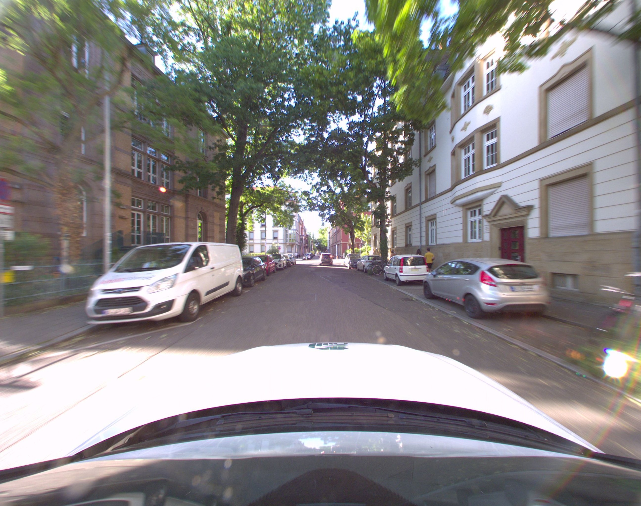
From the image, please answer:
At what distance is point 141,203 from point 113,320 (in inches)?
657

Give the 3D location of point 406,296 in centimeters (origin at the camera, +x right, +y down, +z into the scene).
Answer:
(304, 165, 894)

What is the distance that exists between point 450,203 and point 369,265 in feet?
22.6

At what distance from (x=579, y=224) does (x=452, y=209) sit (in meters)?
6.49

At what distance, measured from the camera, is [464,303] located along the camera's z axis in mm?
6235

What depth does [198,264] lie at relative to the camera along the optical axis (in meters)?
6.18

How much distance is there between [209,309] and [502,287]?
24.7ft

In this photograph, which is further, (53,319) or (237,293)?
(237,293)

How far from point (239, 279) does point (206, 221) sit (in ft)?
60.1

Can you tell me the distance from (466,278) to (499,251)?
552 cm

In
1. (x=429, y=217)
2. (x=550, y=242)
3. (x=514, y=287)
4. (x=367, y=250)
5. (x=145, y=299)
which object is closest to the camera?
(x=145, y=299)

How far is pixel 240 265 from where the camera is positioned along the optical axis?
9374 millimetres

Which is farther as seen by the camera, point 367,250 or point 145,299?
point 367,250

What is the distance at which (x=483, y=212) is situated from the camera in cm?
1089

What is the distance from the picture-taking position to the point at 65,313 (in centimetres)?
602

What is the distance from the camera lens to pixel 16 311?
5.85 meters

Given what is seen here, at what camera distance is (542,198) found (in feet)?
26.4

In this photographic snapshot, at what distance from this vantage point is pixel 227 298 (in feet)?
28.4

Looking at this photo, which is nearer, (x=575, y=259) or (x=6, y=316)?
(x=6, y=316)

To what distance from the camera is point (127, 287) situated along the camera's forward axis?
4881 millimetres

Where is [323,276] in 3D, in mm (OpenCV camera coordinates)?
(-89, 1547, 14906)

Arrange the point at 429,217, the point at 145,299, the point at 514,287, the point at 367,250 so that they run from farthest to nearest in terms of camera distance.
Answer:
the point at 367,250 > the point at 429,217 > the point at 514,287 > the point at 145,299

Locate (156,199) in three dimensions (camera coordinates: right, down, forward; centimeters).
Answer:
(-1319, -404, 1873)
